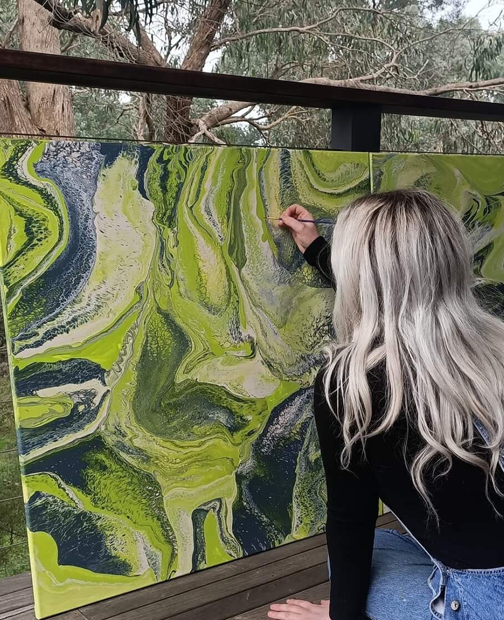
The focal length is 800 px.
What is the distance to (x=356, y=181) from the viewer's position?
2134 mm

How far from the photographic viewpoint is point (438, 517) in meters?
1.35

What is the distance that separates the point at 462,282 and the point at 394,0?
711 centimetres

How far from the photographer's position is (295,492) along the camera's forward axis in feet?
6.79

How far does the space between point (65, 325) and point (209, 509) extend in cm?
58

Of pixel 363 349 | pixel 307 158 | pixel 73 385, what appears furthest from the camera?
pixel 307 158

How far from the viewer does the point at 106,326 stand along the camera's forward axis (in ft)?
5.71

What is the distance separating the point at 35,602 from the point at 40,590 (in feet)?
0.16

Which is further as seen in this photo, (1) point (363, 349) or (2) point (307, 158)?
(2) point (307, 158)

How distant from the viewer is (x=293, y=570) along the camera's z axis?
6.27 feet

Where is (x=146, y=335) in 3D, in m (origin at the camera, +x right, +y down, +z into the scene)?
(-0.24, 0.06, 1.80)

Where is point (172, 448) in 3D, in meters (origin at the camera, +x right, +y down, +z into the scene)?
(-0.18, 0.32, 1.85)

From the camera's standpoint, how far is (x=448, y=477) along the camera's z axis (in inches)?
51.7

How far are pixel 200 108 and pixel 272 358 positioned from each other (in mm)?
5196

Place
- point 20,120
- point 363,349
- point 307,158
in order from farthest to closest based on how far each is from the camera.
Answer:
point 20,120
point 307,158
point 363,349

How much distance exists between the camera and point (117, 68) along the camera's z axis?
1756mm

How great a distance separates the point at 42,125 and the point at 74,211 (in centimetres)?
469

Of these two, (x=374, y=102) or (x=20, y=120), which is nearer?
(x=374, y=102)

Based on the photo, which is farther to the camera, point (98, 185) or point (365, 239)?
point (98, 185)

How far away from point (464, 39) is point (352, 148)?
622 cm

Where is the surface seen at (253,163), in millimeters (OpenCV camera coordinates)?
(5, -352, 1946)

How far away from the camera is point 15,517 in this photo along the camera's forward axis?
6206 mm

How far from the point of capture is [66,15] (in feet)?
19.1
